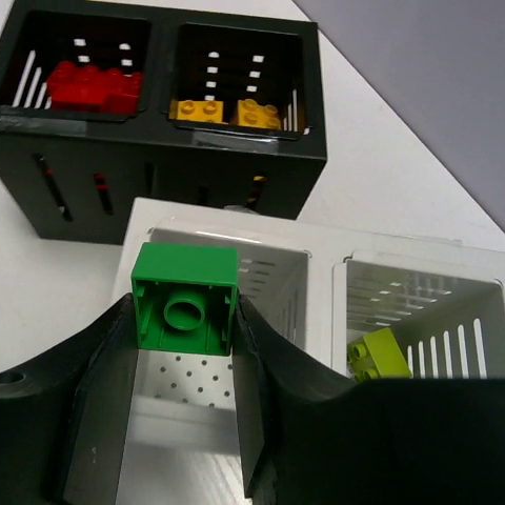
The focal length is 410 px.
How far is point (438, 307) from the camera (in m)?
0.222
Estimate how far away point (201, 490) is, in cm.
26.4
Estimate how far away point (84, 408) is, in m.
0.077
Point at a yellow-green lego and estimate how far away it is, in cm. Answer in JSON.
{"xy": [375, 355], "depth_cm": 24.9}
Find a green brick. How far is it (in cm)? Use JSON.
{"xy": [185, 284], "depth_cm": 13.1}
